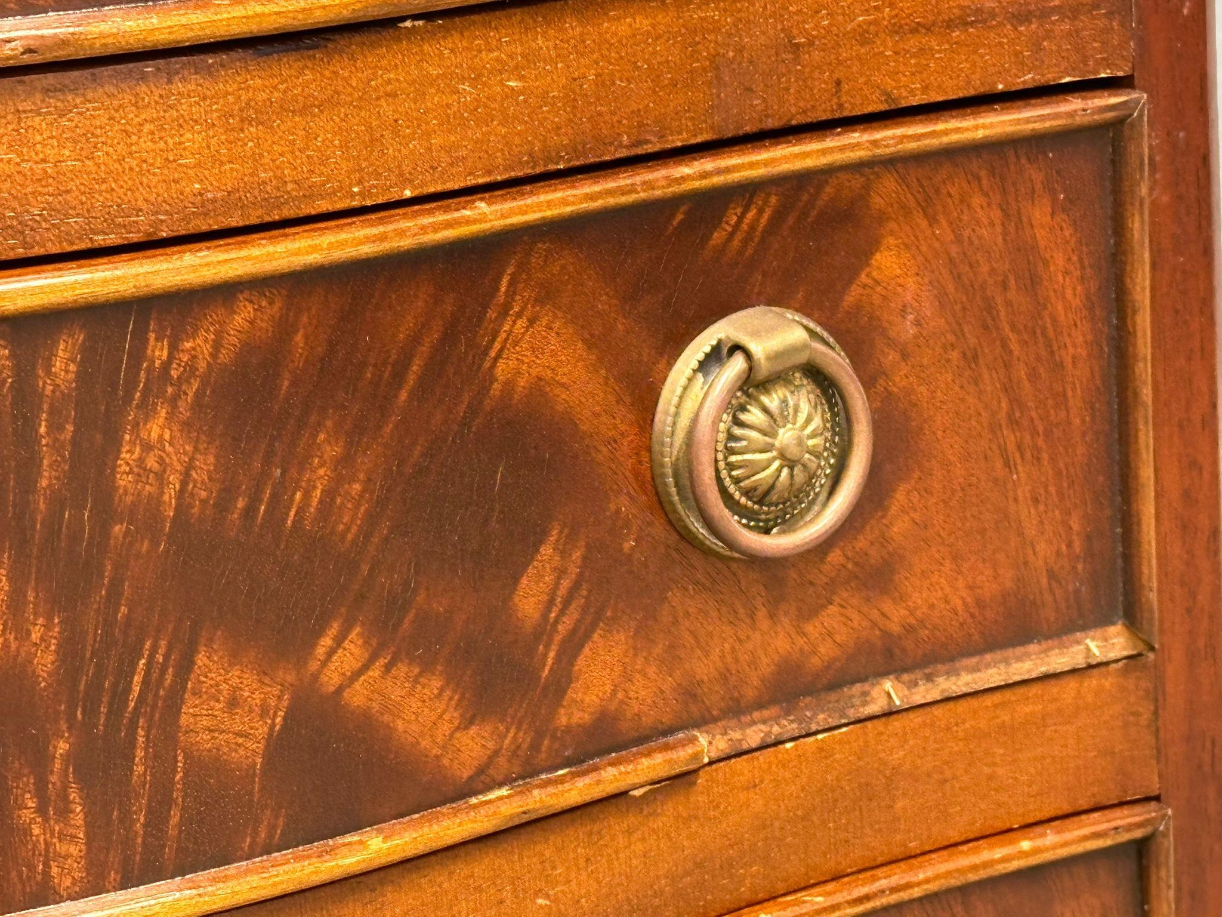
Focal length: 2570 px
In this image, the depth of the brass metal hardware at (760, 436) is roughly 48 centimetres.
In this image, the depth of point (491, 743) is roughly 49 centimetres.
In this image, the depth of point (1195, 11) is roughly 51 centimetres.
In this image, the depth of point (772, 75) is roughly 48 centimetres.
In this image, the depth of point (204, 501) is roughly 45 centimetres.
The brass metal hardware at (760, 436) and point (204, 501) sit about 10 centimetres from each other.
